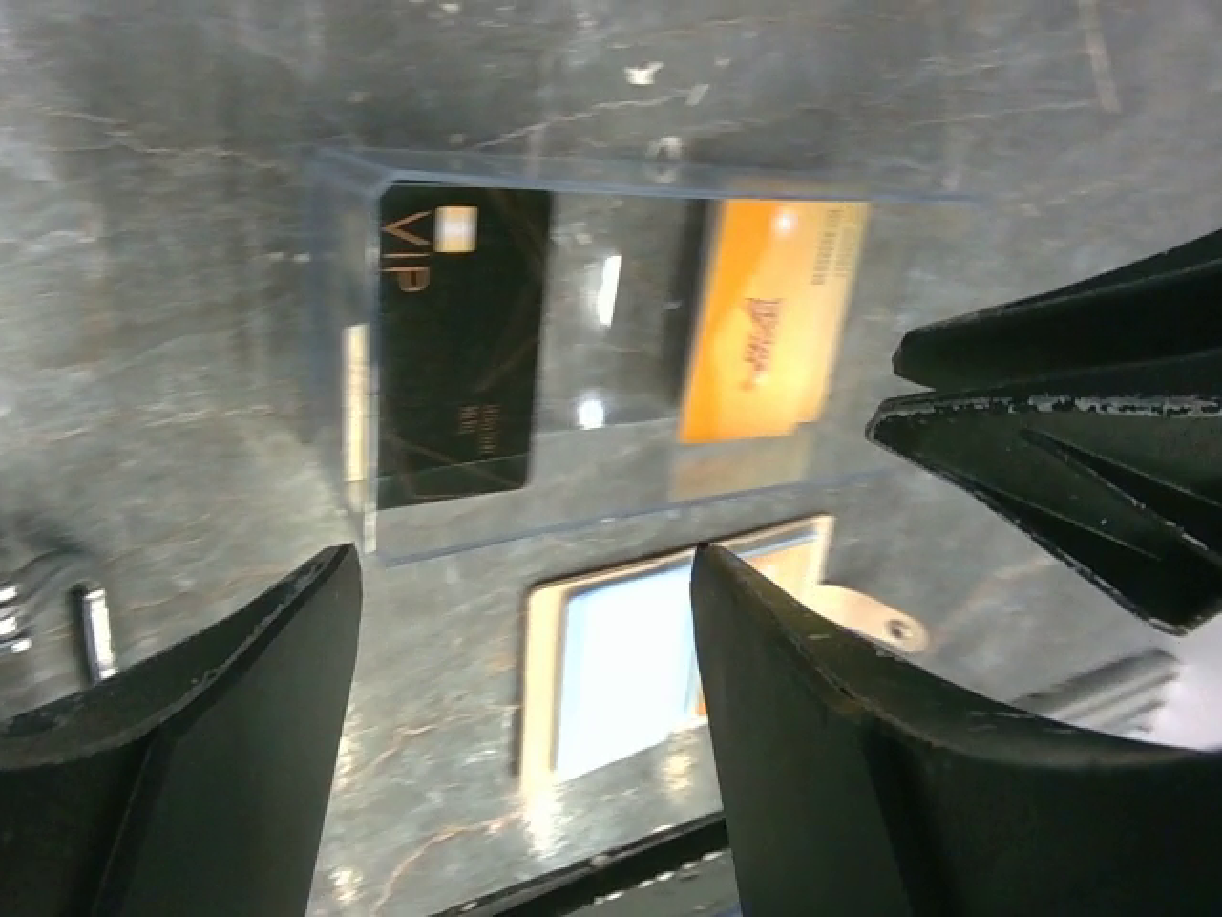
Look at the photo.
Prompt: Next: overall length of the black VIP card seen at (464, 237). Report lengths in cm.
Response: ~8.3cm

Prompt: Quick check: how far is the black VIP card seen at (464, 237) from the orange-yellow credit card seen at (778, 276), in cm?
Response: ~11.7cm

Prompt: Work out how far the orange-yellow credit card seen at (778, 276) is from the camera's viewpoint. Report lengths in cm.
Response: ~27.0cm

